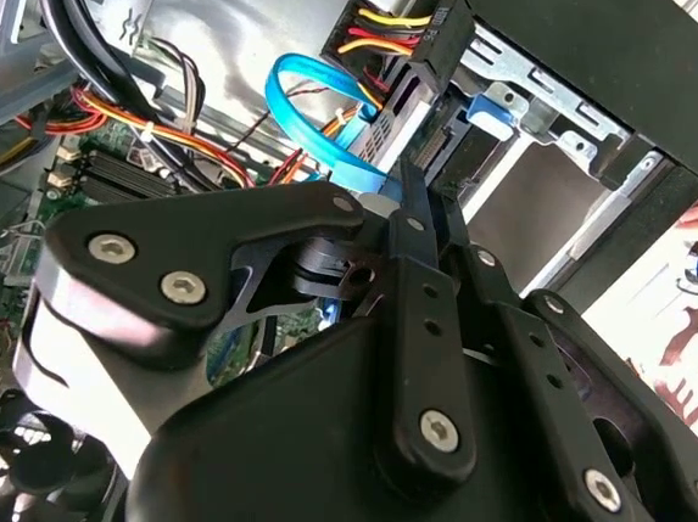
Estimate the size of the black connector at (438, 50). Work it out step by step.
True span ≈ 2.6 cm
Opposite edges: (422, 82), (466, 1)
Span in pixels = √((466 - 422)² + (82 - 1)²) = 92 px
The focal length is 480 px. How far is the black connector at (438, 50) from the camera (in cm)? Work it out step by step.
Depth = focal length × true span / span in pixels = 480 × 2.6 / 92 = 13.6 cm
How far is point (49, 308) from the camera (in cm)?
6.9
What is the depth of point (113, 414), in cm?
6.7
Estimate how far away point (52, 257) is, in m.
0.066
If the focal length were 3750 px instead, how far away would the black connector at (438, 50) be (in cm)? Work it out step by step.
Depth = focal length × true span / span in pixels = 3750 × 2.6 / 92 = 106.0 cm
